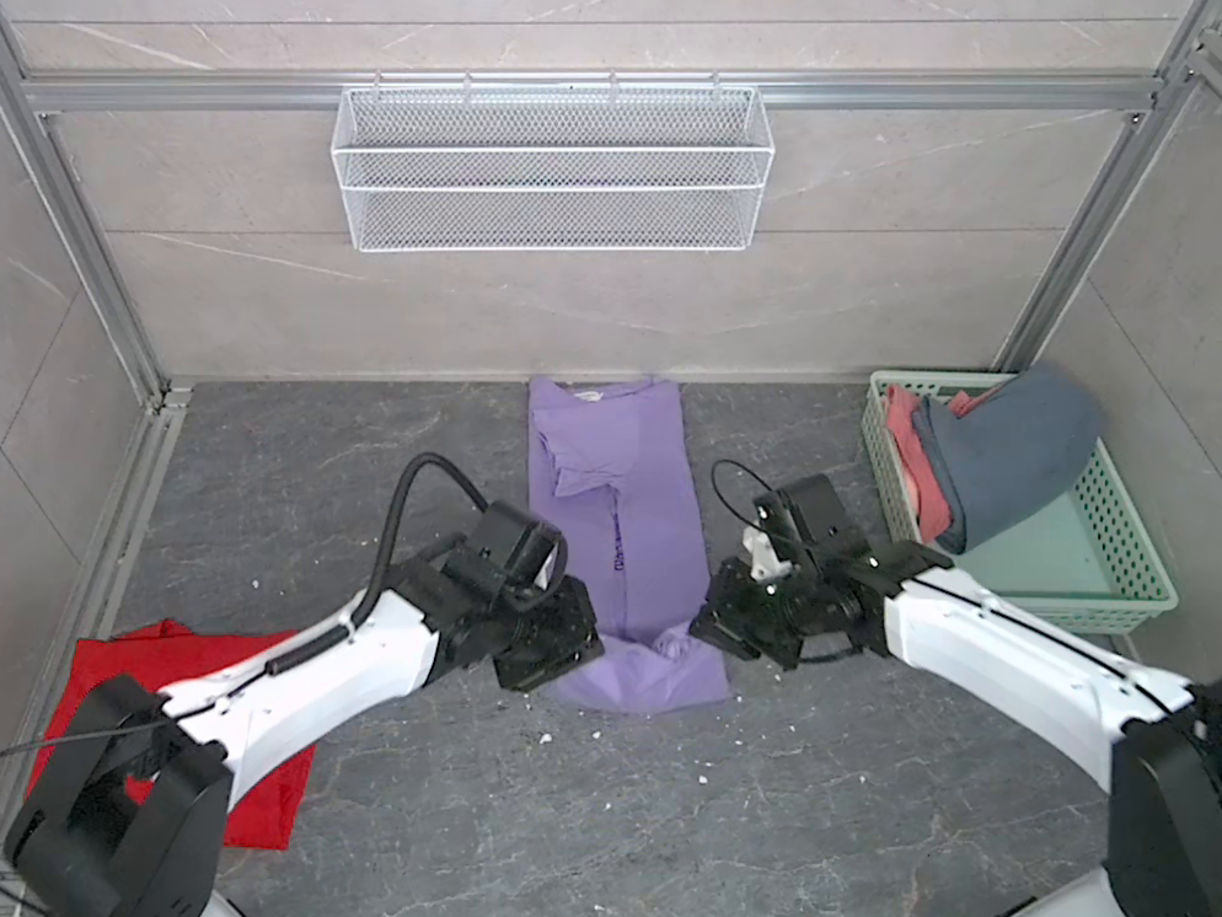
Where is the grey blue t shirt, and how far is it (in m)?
(1013, 456), 1.014 m
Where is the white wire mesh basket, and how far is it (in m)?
(601, 187), 0.950 m
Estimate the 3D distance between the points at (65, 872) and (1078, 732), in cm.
54.3
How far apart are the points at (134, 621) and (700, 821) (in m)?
0.648
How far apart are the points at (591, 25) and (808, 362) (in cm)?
57.0
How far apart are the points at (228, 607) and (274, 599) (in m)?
0.052
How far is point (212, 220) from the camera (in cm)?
107.1
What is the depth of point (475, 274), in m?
1.143
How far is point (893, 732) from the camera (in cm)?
92.1
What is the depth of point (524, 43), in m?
0.905
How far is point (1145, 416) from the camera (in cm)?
101.3
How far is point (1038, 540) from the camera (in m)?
1.067
